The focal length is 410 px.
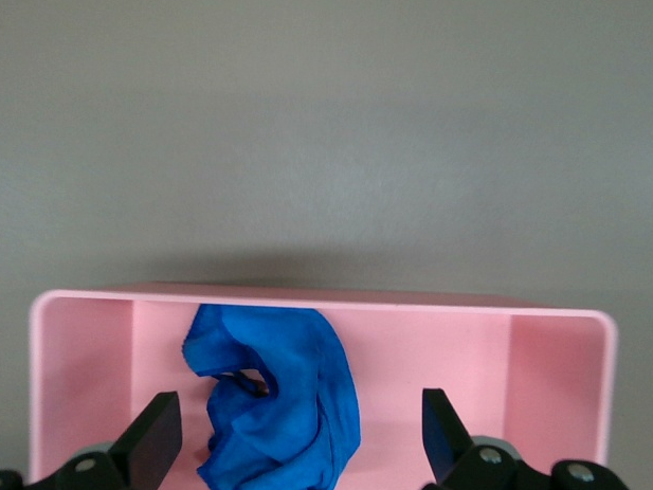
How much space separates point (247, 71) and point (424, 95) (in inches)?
5.47

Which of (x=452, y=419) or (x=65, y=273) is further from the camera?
(x=65, y=273)

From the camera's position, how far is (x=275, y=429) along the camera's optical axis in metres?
0.284

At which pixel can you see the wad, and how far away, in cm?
(275, 411), 29.3 cm

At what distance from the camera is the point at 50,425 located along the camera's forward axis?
23.3 cm

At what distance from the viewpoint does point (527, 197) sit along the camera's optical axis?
32.6 centimetres

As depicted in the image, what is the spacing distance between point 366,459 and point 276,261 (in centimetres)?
17.8

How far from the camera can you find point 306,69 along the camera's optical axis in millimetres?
316

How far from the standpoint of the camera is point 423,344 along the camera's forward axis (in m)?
0.328

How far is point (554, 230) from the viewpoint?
0.329 m

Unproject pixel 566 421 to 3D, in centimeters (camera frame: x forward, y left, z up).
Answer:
(26.0, -15.5, -11.4)

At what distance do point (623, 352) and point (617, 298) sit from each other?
1.82 inches

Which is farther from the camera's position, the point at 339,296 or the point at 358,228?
the point at 358,228

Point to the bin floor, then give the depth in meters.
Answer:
[464, 354], 0.329 meters

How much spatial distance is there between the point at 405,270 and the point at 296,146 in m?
0.130

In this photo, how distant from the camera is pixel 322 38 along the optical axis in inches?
12.39

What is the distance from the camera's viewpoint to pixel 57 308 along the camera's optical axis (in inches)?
9.19

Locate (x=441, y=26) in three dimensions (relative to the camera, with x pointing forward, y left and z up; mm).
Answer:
(317, -90, 170)
